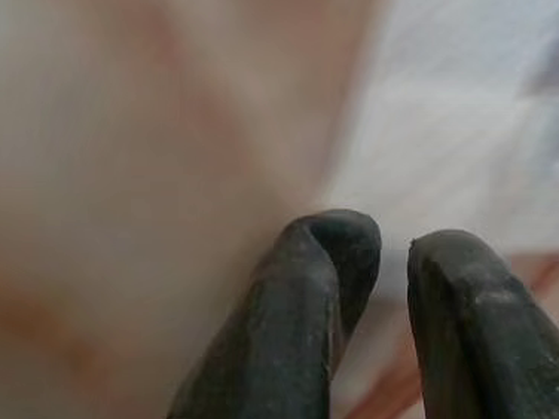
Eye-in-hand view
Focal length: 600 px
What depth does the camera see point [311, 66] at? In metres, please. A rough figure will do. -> 0.09m
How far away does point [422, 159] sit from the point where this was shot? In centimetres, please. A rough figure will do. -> 11cm
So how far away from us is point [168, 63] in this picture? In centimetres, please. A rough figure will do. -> 8cm
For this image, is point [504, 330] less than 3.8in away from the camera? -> Yes
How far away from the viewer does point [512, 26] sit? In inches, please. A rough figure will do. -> 4in
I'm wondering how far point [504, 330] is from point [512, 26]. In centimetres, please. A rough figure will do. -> 6cm
